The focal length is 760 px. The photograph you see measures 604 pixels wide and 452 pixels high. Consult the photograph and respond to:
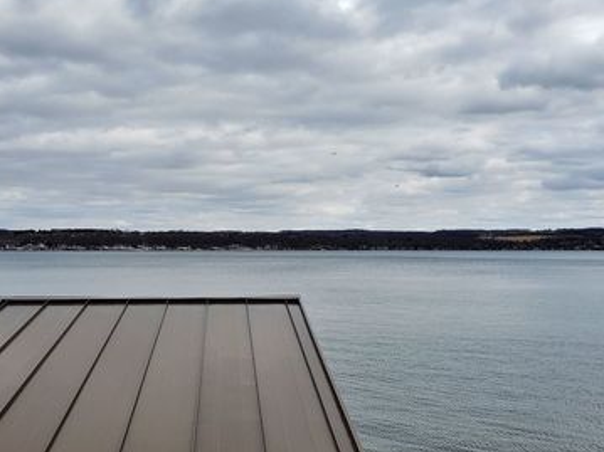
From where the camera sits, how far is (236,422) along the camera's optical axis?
1118 cm

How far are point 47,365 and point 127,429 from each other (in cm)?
308

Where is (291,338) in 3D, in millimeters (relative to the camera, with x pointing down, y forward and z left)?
(2185, 14686, 203)

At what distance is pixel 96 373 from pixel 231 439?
3.33 m

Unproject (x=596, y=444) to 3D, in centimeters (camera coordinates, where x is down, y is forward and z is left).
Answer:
(783, 2790, -1050)

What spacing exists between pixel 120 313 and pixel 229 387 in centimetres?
476

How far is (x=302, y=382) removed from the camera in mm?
12694

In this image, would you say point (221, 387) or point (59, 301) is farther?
point (59, 301)

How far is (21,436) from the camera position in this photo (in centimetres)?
1049

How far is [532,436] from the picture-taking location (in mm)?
28528

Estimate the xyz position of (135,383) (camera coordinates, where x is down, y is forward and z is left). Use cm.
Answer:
(262, 1240, 276)

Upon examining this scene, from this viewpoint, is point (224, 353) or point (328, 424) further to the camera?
point (224, 353)

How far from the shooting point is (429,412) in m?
31.0

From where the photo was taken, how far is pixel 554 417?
31.1m

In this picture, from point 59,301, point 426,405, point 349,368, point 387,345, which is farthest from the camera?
point 387,345

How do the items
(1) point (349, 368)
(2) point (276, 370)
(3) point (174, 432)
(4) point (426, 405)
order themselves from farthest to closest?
(1) point (349, 368) → (4) point (426, 405) → (2) point (276, 370) → (3) point (174, 432)

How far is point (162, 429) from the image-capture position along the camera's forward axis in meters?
10.8

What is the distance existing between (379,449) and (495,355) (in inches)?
814

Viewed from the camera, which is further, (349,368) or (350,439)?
(349,368)

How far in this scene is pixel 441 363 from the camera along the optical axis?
4122 centimetres

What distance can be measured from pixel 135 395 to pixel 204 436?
1770 millimetres

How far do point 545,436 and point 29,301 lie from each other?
20.0 meters

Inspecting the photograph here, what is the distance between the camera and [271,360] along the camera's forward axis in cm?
1361
